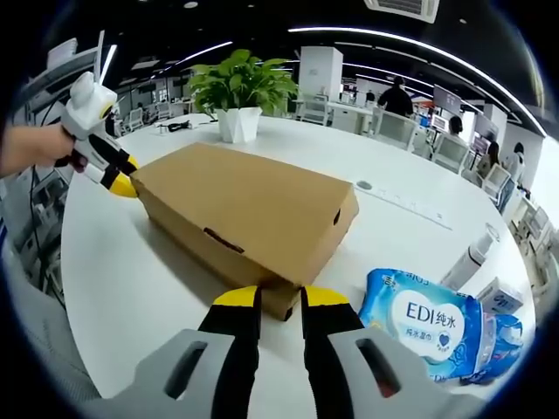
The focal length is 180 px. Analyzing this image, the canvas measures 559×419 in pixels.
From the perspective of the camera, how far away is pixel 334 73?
163.56 inches

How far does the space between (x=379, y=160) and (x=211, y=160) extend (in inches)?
22.07

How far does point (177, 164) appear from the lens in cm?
22.9

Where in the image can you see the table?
(130, 288)

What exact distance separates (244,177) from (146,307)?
0.199m

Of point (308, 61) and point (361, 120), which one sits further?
point (308, 61)

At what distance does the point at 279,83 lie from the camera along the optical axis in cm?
51.9

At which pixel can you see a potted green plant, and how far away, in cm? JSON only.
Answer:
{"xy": [240, 83], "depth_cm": 42.8}

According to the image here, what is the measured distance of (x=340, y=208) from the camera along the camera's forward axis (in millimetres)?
165

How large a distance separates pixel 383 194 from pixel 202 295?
40.5 centimetres

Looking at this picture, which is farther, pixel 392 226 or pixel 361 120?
pixel 361 120

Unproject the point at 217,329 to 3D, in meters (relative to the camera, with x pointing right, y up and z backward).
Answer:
(-0.028, -0.054, -0.064)

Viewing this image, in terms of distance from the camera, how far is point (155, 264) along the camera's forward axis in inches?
7.93

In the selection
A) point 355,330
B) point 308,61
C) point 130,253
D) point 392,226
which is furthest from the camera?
point 308,61

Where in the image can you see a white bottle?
[471,257]

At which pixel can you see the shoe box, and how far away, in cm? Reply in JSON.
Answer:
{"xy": [249, 209], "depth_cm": 15.5}

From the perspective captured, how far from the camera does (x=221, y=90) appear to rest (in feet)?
1.580

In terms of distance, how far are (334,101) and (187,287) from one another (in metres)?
5.530

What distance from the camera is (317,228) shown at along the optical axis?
141 millimetres

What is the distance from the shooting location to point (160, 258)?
211 mm

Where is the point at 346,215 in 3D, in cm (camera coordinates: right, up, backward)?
(6.8, -0.9, -18.3)
